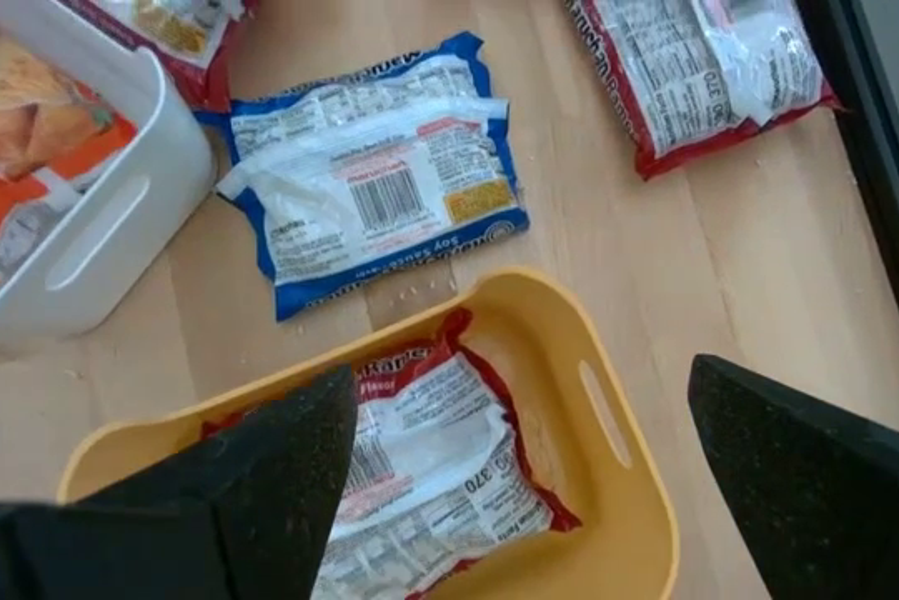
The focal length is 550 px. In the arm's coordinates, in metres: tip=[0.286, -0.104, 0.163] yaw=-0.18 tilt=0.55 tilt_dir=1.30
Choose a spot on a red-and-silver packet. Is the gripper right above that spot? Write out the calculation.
Red-and-silver packet: at (423, 467)
Going straight down, the gripper lands at: (477, 395)
Gap right in the picture ≈ -0.023 m
Gap up in the picture ≈ -0.031 m
Picture right, in the arm's axes = (cos(yaw), sin(yaw)) = (cos(-0.18), sin(-0.18)) = (0.984, -0.179)
Picture up, in the arm's axes = (-sin(yaw), cos(yaw)) = (0.179, 0.984)
Move = gap right × picture right + gap up × picture up = -0.023 × (0.984, -0.179) + (-0.031) × (0.179, 0.984) = (-0.028, -0.026) m
Target = tip + move = (0.286, -0.104) + (-0.028, -0.026) = (0.258, -0.130) m
Distance to move = √((-0.028)² + (-0.026)²) = 0.038 m
Lined up (within 0.02 m)? 0.038 ≥ 0.02, so no
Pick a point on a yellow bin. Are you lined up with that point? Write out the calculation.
Yellow bin: at (605, 419)
Going straight down, the gripper lands at: (477, 395)
Gap right in the picture ≈ 0.053 m
Gap up in the picture ≈ -0.010 m
Picture right, in the arm's axes = (cos(yaw), sin(yaw)) = (cos(-0.18), sin(-0.18)) = (0.984, -0.179)
Picture up, in the arm's axes = (-sin(yaw), cos(yaw)) = (0.179, 0.984)
Move = gap right × picture right + gap up × picture up = 0.053 × (0.984, -0.179) + (-0.010) × (0.179, 0.984) = (0.050, -0.019) m
Target = tip + move = (0.286, -0.104) + (0.050, -0.019) = (0.336, -0.123) m
Distance to move = √(0.050² + (-0.019)²) = 0.053 m
Lined up (within 0.02 m)? 0.053 ≥ 0.02, so no
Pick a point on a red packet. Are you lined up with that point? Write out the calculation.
Red packet: at (705, 69)
Going straight down, the gripper lands at: (477, 395)
Gap right in the picture ≈ 0.115 m
Gap up in the picture ≈ 0.162 m
Picture right, in the arm's axes = (cos(yaw), sin(yaw)) = (cos(-0.18), sin(-0.18)) = (0.984, -0.179)
Picture up, in the arm's axes = (-sin(yaw), cos(yaw)) = (0.179, 0.984)
Move = gap right × picture right + gap up × picture up = 0.115 × (0.984, -0.179) + 0.162 × (0.179, 0.984) = (0.142, 0.139) m
Target = tip + move = (0.286, -0.104) + (0.142, 0.139) = (0.428, 0.035) m
Distance to move = √(0.142² + 0.139²) = 0.199 m
Lined up (within 0.02 m)? 0.199 ≥ 0.02, so no
